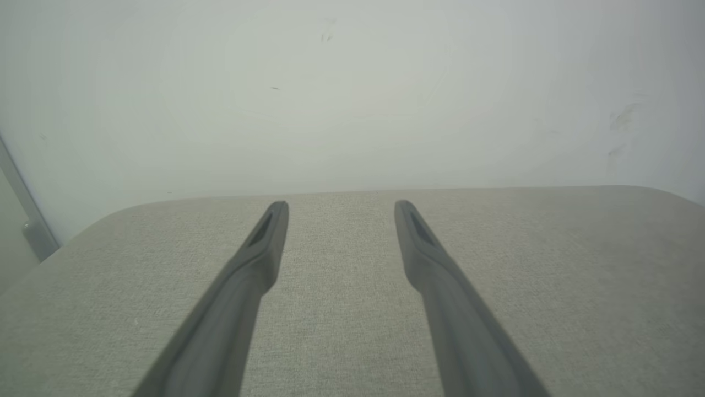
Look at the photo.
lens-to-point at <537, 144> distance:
25.9 inches.
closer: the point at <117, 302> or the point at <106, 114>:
The point at <117, 302>.
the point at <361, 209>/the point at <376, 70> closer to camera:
The point at <361, 209>.
